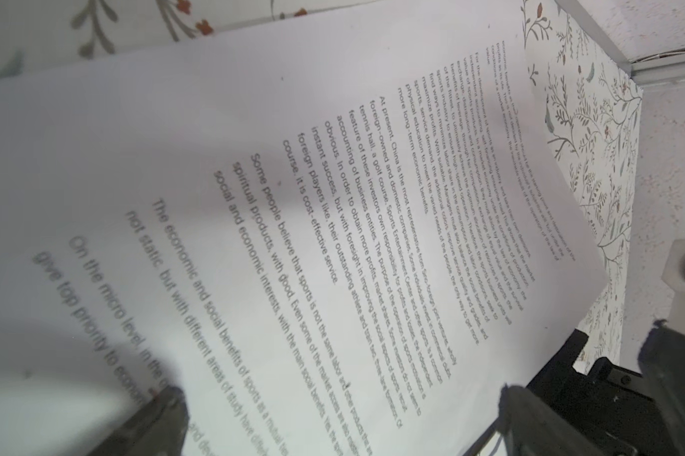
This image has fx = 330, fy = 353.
[request] in the cam frame, jaws up or down toward the paper @ <274, 216>
Answer in a sentence.
[reply] As shown by the wrist cam, the gripper reaches the paper @ <274, 216> in aim by moving up.
[request] In which direction and by how much should the end effector translate sideways to align with the paper @ <274, 216>, in inches? Round it. Answer in a sentence.
[reply] Measured left/right from the fingertips, the paper @ <274, 216> sits 1 inch left.
[request] If the end effector travels 3 inches straight along where it's pointed, does it stop short of the paper @ <274, 216>?
[reply] no
